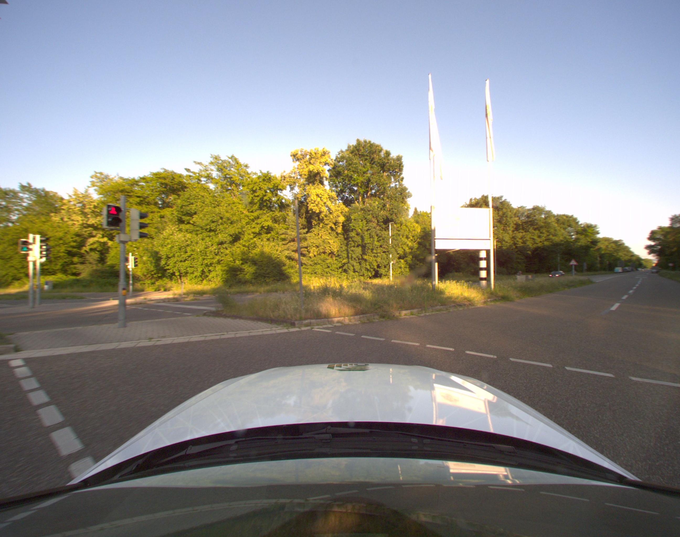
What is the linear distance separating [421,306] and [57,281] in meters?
36.8

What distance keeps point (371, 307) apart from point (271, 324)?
10.1 feet

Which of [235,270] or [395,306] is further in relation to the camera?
[235,270]

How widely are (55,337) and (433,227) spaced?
14537 millimetres

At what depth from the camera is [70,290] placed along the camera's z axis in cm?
2456

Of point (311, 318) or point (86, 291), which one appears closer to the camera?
point (311, 318)

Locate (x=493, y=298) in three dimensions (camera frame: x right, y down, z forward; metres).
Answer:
(6.83, 1.44, 11.69)

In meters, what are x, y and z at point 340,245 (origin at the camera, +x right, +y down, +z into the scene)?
(-0.60, -2.81, 34.04)

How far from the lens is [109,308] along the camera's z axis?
39.0ft

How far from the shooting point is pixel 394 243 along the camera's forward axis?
36710mm

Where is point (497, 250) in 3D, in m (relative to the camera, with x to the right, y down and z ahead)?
(37.47, -4.15, 62.58)

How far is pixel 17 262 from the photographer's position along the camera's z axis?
93.9ft

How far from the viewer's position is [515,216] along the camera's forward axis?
75047 mm

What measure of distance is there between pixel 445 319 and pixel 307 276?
25015 millimetres

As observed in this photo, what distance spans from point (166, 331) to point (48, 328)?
12.6 feet

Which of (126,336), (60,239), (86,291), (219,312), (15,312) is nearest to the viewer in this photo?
(126,336)

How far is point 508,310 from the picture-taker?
9.13 m

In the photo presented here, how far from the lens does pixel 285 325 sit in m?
6.85

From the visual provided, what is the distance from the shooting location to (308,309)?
7.84 m

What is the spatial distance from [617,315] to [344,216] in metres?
34.7

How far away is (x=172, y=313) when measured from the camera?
946 cm

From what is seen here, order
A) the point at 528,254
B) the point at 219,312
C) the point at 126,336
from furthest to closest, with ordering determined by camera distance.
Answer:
the point at 528,254 → the point at 219,312 → the point at 126,336

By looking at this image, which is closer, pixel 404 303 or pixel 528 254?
pixel 404 303
